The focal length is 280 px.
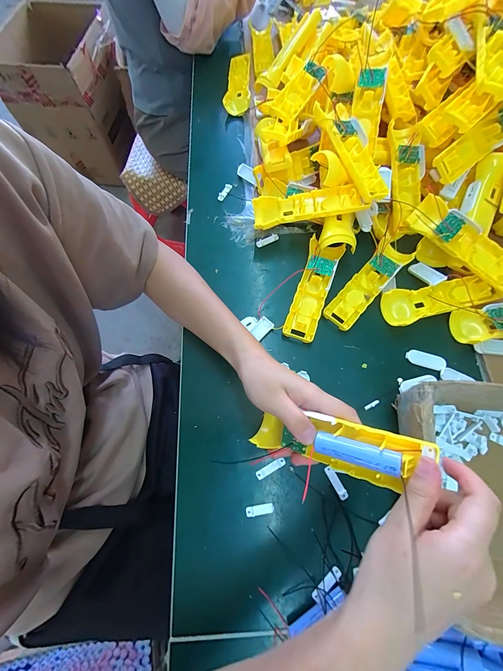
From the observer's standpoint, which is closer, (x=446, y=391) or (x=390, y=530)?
(x=390, y=530)

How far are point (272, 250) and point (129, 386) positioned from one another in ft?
0.999

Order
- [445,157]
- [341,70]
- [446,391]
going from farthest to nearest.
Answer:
[341,70]
[445,157]
[446,391]

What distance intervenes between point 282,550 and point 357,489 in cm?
10.5

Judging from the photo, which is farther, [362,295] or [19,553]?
[362,295]

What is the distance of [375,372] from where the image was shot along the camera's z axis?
1.220 feet

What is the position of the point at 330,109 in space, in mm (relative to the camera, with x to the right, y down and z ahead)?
(119, -342, 425)

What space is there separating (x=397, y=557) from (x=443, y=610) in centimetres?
3.0

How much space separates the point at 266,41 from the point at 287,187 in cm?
40.1

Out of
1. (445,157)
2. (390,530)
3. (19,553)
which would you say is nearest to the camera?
(390,530)

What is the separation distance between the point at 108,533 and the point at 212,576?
0.148 metres

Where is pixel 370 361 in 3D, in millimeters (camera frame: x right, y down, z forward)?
(160, 35, 377)

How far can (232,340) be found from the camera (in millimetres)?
307

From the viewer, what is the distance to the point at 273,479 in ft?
1.071

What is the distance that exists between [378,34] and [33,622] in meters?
0.976

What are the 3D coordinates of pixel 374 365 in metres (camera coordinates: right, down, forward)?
(0.164, 0.040, 0.375)

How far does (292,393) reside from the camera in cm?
26.4

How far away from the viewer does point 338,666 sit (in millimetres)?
166

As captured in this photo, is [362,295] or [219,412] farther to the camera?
[362,295]

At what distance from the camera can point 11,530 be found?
8.11 inches

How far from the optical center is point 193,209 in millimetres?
468

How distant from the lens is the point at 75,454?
0.301 meters

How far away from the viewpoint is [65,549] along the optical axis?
1.076ft
